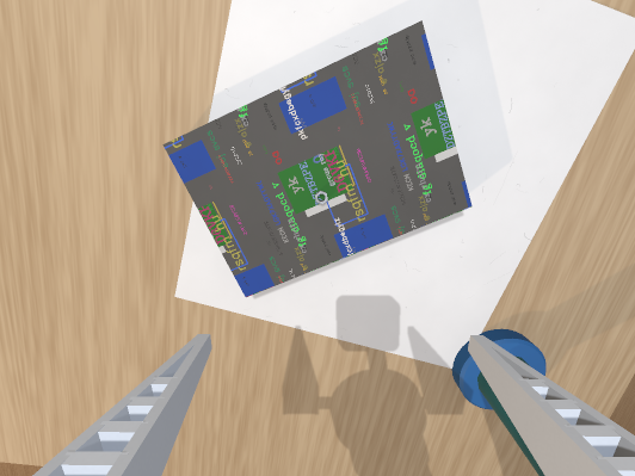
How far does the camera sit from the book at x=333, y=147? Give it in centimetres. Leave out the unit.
26.6
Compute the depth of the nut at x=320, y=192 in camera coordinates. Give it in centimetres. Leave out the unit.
27.0
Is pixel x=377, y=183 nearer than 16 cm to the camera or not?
No
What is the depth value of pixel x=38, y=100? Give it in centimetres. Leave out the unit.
27.3
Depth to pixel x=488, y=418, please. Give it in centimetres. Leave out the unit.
38.3
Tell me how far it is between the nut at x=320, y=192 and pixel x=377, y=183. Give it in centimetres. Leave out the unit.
4.8
